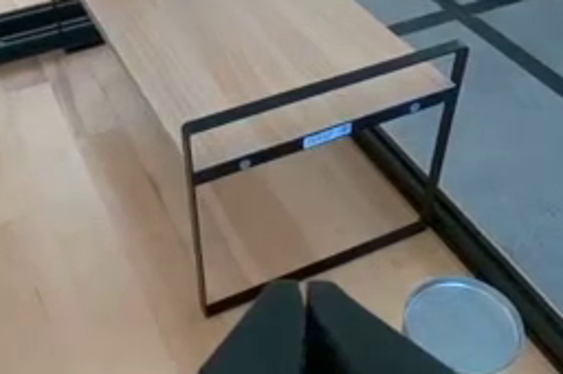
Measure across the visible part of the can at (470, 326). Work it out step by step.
True size ~ 6.8 cm
Endpoints: (416, 289), (517, 359)
Size in the image = sqrt((517 - 416)**2 + (359 - 289)**2) = 123 px
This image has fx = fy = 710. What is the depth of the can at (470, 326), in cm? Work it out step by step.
Distance from the camera = focal length * true size / size in the image = 710 * 6.8 / 123 = 39.3 cm
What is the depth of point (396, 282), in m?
0.553
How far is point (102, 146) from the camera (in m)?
0.682
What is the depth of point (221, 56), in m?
0.526
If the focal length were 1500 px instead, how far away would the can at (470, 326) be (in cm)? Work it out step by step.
Distance from the camera = focal length * true size / size in the image = 1500 * 6.8 / 123 = 82.9 cm
